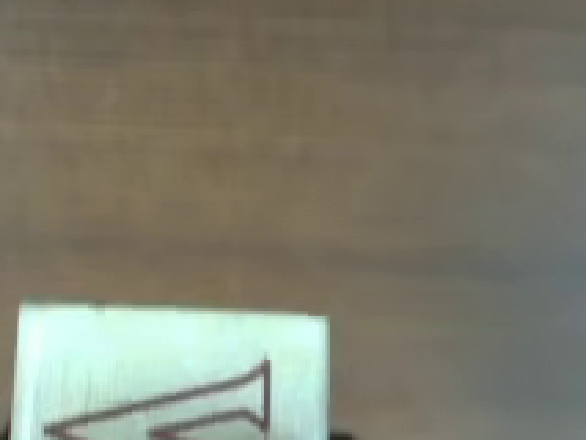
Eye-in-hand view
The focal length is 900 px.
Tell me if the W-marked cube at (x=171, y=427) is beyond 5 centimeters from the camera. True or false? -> True.
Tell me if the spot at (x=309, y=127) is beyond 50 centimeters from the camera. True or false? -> False.
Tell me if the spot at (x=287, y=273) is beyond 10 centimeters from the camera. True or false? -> True.
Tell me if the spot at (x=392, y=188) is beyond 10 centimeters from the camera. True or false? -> True.
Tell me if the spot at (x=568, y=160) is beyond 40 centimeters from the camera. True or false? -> False.
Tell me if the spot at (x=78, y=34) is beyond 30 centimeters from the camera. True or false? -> False.
